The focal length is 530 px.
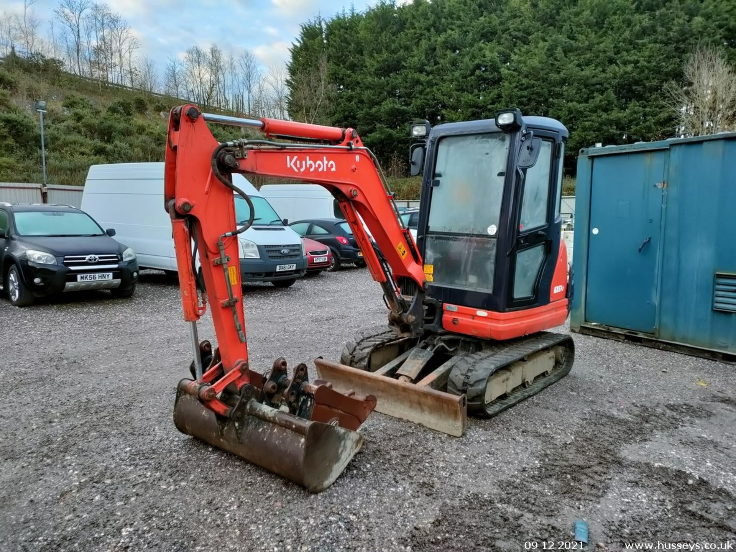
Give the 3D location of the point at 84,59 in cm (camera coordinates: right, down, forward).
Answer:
(-1766, -1346, 3303)

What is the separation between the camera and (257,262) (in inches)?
400

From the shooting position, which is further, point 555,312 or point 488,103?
point 488,103

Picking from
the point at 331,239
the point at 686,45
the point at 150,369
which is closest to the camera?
the point at 150,369

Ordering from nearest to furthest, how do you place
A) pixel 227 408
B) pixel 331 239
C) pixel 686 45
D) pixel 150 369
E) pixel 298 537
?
pixel 298 537 < pixel 227 408 < pixel 150 369 < pixel 331 239 < pixel 686 45

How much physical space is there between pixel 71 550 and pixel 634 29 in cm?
3362

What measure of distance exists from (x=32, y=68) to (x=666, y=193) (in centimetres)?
3322

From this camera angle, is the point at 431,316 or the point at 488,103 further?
the point at 488,103

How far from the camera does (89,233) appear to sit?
964 cm

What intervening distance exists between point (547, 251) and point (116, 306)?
728cm

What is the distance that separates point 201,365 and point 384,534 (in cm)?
156

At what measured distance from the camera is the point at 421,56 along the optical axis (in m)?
32.4

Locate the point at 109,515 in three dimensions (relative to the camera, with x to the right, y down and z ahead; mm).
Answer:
(-1487, 1377, 3049)

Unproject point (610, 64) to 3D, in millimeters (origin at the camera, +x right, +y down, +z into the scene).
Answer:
(13161, -11457, 28781)

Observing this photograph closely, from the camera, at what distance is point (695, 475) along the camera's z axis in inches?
141

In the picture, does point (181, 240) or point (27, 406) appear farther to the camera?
point (27, 406)

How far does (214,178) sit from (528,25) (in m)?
33.6

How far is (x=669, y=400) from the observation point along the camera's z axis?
5043 millimetres

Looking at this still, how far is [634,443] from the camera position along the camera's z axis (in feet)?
13.4

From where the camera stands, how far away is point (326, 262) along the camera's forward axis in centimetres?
1246

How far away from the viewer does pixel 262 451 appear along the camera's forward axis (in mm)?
3369

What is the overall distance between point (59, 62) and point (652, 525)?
118 feet

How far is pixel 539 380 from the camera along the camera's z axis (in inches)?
207
